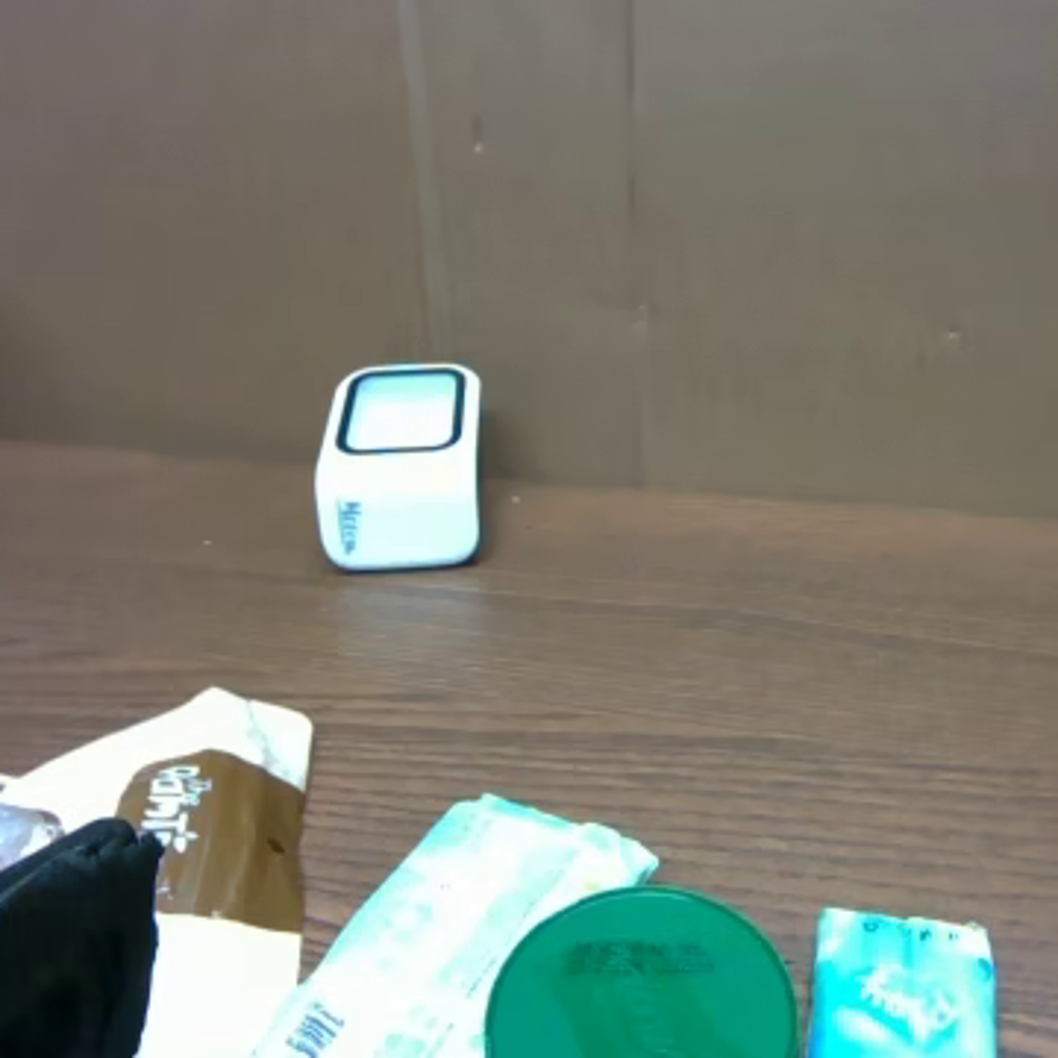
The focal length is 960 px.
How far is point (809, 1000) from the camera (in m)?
0.286
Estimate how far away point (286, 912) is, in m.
0.320
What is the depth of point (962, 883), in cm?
33.1
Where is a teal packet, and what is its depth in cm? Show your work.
Location: (906, 968)
Edge pixels: (815, 983), (994, 983)
Size in pixels = 994 - 815 = 179 px
True size ≈ 5.0 cm
Distance = focal length * true size / size in pixels = 960 * 5.0 / 179 = 26.8 cm
